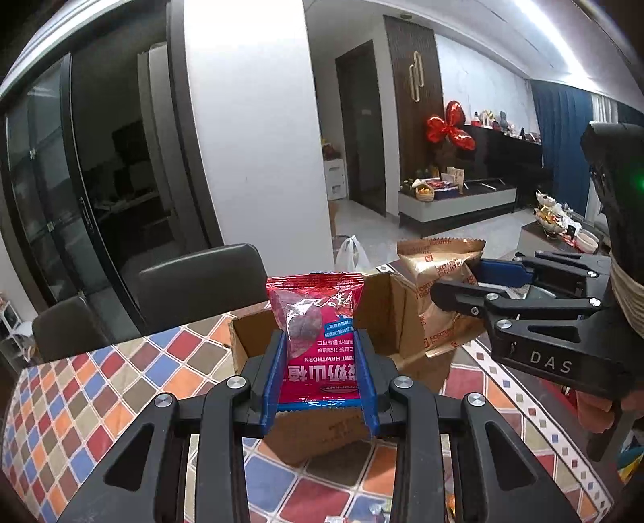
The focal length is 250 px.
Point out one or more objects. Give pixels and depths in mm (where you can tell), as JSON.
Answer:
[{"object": "colourful diamond-pattern cloth", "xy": [101, 382]}, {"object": "red hawthorn snack packet", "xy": [318, 334], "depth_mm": 114}, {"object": "open cardboard box", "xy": [395, 318], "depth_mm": 359}]

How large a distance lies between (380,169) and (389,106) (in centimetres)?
81.0

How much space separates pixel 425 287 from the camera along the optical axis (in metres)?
0.15

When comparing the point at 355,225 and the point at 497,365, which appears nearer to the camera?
the point at 497,365

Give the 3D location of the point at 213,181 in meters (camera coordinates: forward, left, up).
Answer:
(1.039, 0.502, 0.435)

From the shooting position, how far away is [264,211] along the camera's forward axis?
1.21 metres

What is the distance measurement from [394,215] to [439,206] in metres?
0.60

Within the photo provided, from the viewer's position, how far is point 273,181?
3.785ft

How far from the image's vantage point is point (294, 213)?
128.2cm

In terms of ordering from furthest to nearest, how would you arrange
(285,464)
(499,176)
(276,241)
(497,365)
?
(499,176) → (276,241) → (497,365) → (285,464)

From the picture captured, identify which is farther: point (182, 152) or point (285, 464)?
point (182, 152)

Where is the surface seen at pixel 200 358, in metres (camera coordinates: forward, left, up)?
(0.421, 0.230, -0.164)

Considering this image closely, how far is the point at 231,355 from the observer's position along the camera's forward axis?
0.42 meters

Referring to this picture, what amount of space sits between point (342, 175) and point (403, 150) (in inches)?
53.26

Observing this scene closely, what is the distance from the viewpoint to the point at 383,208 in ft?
9.12

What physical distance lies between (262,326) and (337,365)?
8.37 inches

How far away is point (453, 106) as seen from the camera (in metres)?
1.88

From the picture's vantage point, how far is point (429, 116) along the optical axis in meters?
1.95
